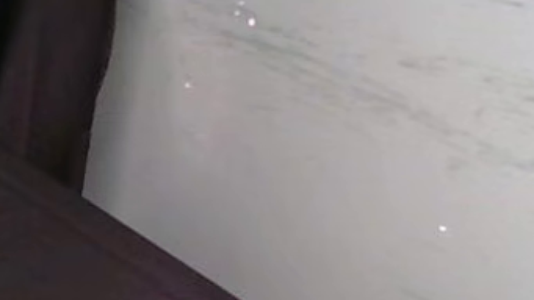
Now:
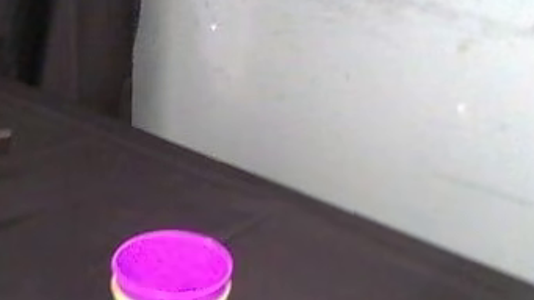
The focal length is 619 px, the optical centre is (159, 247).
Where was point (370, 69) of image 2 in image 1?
[350, 167]
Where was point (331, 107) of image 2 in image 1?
[303, 197]
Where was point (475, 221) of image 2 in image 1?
out of view
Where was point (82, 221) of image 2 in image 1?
out of view
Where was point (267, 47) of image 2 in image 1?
[241, 120]
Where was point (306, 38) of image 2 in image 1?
[285, 119]
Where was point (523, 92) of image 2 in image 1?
[512, 227]
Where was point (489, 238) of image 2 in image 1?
out of view
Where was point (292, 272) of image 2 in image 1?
out of view
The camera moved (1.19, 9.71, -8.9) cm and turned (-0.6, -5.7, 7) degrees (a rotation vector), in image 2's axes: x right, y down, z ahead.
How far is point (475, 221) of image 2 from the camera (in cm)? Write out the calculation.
Same point in image 1: out of view, so can't triangulate
Depth ≈ 76.1 cm
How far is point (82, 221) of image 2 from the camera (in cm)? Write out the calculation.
Same point in image 1: out of view, so can't triangulate
Depth ≈ 55.6 cm
